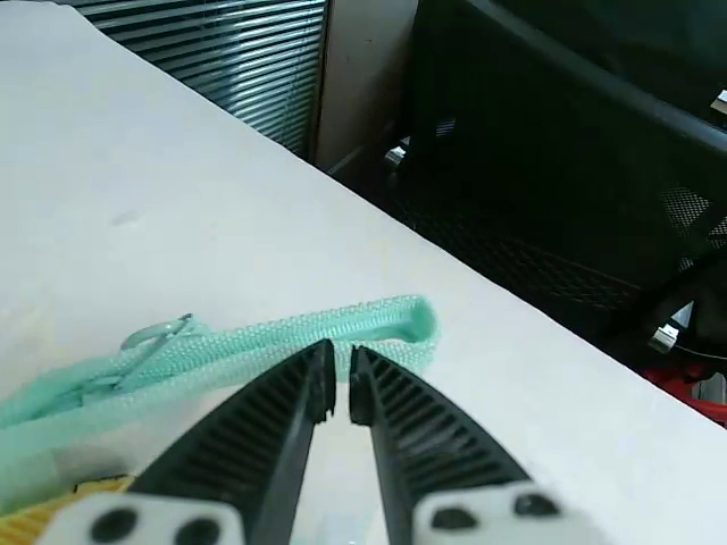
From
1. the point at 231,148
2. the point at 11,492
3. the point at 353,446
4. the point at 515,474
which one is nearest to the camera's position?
the point at 515,474

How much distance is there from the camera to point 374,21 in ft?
4.69

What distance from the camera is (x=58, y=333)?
0.35 metres

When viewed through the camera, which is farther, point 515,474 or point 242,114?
point 242,114

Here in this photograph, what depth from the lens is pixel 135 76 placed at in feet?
1.94

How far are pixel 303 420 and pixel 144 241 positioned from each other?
0.37 meters

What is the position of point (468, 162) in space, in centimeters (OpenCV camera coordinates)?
(13.2, -15.7, 73.0)

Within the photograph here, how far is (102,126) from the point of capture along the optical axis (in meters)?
0.52

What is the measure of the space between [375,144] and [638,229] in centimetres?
135.5

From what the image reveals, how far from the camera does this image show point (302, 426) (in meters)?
0.10

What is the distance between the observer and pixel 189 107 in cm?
58.0

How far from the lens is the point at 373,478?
1.131 feet

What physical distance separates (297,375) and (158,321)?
30.0 cm

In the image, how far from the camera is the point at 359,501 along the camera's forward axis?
33.2cm

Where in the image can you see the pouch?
(285, 334)

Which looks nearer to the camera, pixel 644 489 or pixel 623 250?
pixel 644 489

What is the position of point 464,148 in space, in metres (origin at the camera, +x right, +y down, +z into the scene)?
(0.125, -0.176, 0.724)

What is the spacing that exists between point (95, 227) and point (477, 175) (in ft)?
1.62
